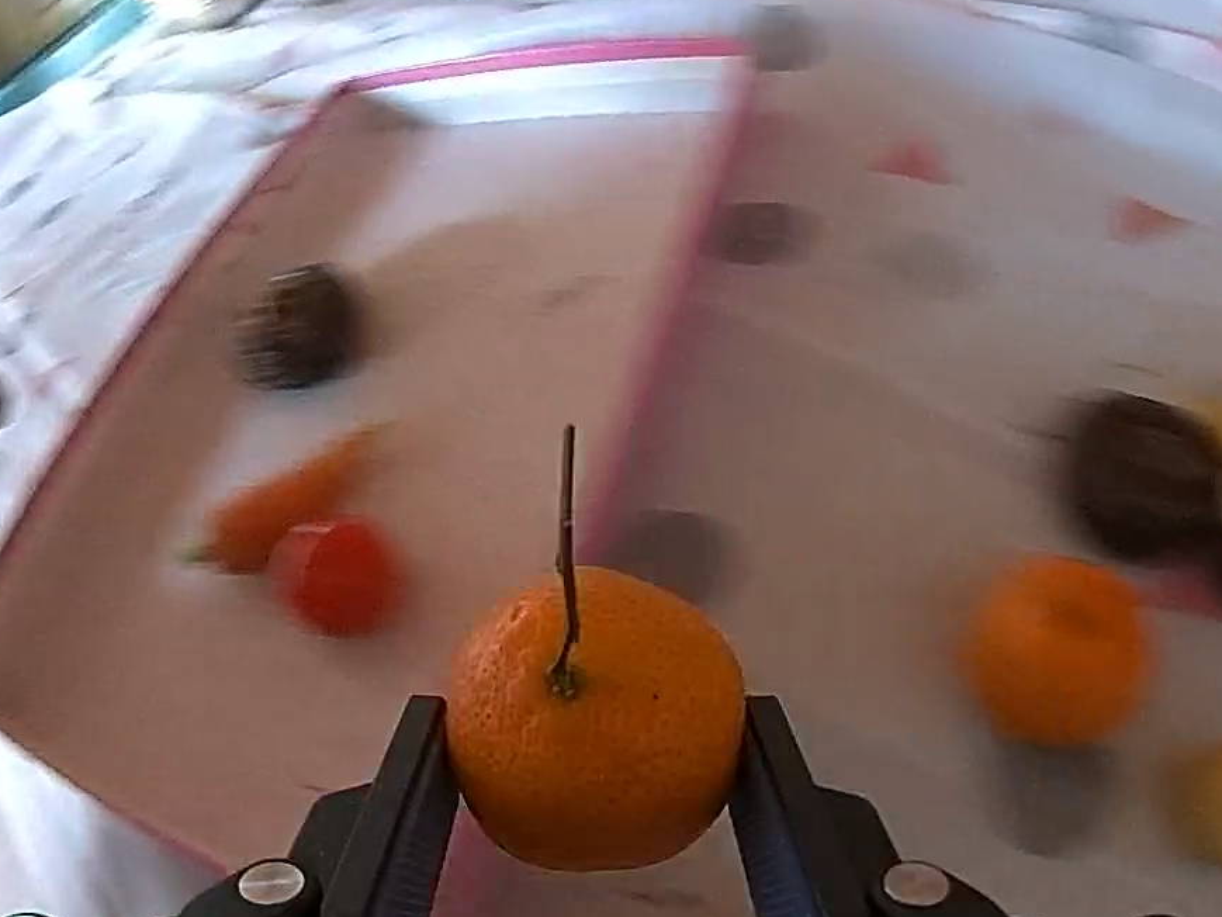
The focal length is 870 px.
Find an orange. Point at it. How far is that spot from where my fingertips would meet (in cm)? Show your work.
Where the fingertips would meet: at (597, 727), depth ≈ 12.9 cm
Orange: at (605, 779), depth ≈ 9.7 cm
Forward = object depth - fingertip depth = 9.7 - 12.9 = -3.2 cm
Right of the fingertips ≈ 0.1 cm
Down from the fingertips ≈ -0.2 cm
Straight-line distance = sqrt(forward^2 + right^2 + down^2) = sqrt((-3.2)^2 + 0.1^2 + (-0.2)^2) = 3.2 cm
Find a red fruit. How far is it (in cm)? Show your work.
Pixel: (339, 575)
Edges: (276, 590), (400, 564)
Size in pixels = sqrt((400 - 276)^2 + (590 - 564)^2) = 127 px
Actual size ≈ 3.1 cm
Distance from the camera = focal length * actual size / size in pixels = 870 * 3.1 / 127 = 21.2 cm
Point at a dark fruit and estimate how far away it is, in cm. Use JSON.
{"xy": [300, 335], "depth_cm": 25.4}
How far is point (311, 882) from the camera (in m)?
0.075
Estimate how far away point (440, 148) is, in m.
0.334
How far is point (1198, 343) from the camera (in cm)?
20.6
